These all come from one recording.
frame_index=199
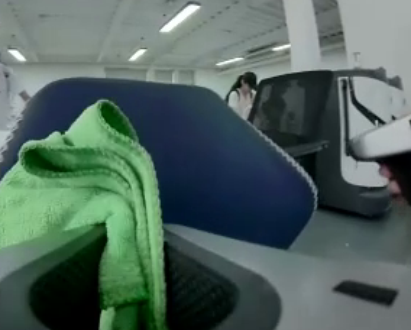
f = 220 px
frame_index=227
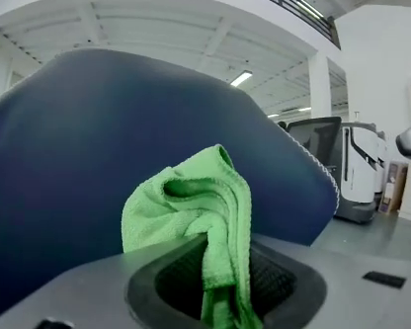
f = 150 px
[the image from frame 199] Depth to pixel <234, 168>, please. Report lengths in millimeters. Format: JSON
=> {"answer_mm": 279}
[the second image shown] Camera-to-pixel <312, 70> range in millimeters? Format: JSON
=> {"answer_mm": 1882}
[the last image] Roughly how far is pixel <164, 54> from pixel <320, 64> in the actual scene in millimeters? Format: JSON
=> {"answer_mm": 2935}
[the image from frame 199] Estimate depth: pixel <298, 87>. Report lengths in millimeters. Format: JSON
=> {"answer_mm": 1184}
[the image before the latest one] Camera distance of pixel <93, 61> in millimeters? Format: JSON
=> {"answer_mm": 4758}
